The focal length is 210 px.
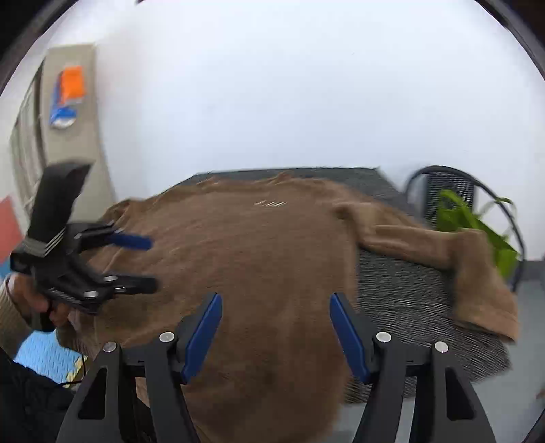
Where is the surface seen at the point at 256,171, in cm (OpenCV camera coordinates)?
(-6.5, -22.8, 72.3)

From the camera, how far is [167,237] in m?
0.321

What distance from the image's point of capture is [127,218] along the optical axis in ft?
1.317

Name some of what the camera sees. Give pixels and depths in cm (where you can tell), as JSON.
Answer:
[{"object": "blue floor mat", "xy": [44, 358]}, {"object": "green bag", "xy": [503, 254]}, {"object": "dark mesh chair", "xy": [436, 186]}, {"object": "dark patterned table", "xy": [408, 292], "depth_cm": 19.3}]

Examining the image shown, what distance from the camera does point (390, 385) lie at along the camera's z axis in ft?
0.151

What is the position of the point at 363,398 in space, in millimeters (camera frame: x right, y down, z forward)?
(65, 119, 110)

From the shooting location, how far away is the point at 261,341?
15.9cm

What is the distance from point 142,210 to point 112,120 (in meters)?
0.953

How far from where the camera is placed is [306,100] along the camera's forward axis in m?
0.671

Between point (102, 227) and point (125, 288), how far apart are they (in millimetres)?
78

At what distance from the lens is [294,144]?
0.775 m

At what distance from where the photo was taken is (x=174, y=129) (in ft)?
2.706

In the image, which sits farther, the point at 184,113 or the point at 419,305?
the point at 184,113

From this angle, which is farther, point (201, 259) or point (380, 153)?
point (380, 153)

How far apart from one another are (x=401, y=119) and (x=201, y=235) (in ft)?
2.622

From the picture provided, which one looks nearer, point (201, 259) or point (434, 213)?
point (201, 259)

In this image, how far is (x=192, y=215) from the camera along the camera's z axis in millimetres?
385

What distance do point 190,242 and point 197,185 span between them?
0.293 m
